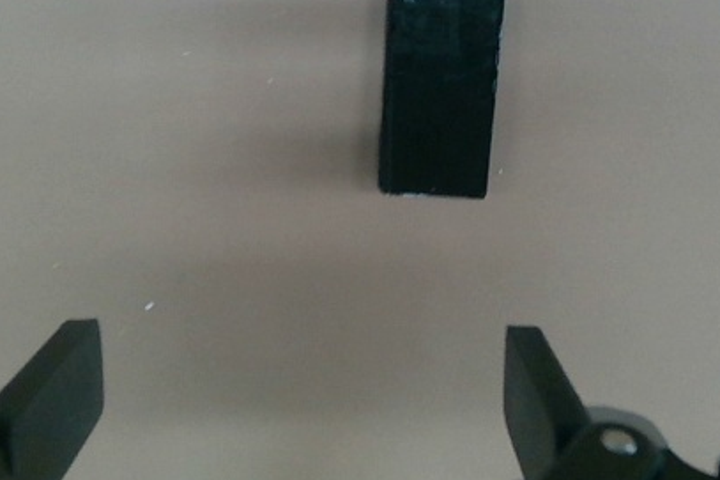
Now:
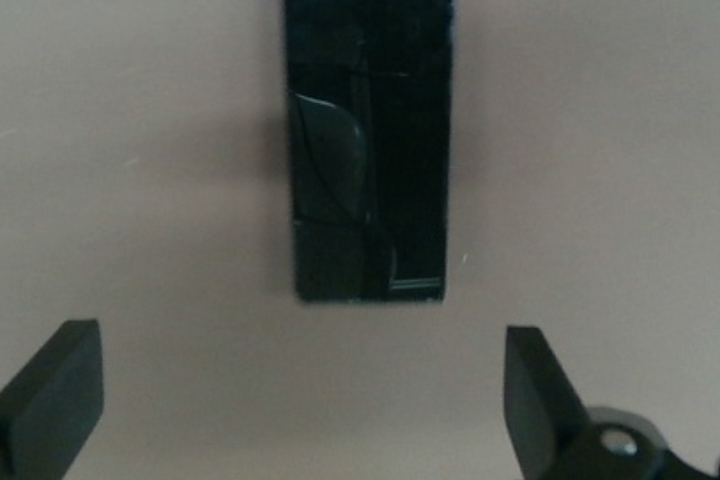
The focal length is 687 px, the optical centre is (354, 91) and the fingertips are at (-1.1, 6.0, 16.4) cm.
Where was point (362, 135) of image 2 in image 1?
[434, 74]
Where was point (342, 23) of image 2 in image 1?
out of view
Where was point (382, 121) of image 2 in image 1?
[449, 65]
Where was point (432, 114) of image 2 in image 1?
[485, 59]
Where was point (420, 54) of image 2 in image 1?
[480, 19]
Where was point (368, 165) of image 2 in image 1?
[436, 96]
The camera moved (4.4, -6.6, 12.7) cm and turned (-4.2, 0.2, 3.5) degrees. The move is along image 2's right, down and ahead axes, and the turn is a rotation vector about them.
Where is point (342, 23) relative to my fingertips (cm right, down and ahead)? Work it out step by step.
Match in image 1: out of view, so can't triangulate
Depth by eye ≈ 27.9 cm
Right of the camera = (x − centre x) × depth ÷ focal length = (342 − 354) × 27.9 ÷ 687 = -0.5 cm
Down from the camera = (y − centre y) × depth ÷ focal length = (23 − 91) × 27.9 ÷ 687 = -2.8 cm
Offset = (right, down, depth) − fingertips = (-0.5, -2.8, 27.9) − (-1.1, 6.0, 16.4) = (0.6, -8.8, 11.5) cm
Between the fingers? no
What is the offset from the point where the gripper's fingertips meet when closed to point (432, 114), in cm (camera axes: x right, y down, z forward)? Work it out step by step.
Match in image 1: (485, 59)
Lens distortion: small
With the camera's turn undone = (485, 59) rotated by (4.2, -0.2, -3.5) degrees = (480, 0)
Parallax in y = 0 − 114 = -114 px
Pixels from centre = 0 − 91 = -91 px
Depth = (focal length × move down − pixels from centre × move ahead) ÷ parallax = (687 × (-6.6) − (-91) × 12.7) ÷ (-114) = (-4534.2 − (-1155.7)) ÷ (-114) = -3378.5 ÷ (-114) = 29.6 cm
Right of the camera = (x − centre x) × depth ÷ focal length = (432 − 354) × 29.6 ÷ 687 = 3.4 cm
Down from the camera = (y − centre y) × depth ÷ focal length = (114 − 91) × 29.6 ÷ 687 = 1.0 cm
Offset = (right, down, depth) − fingertips = (3.4, 1.0, 29.6) − (-1.1, 6.0, 16.4) = (4.5, -5.0, 13.2) cm
Between the fingers? no
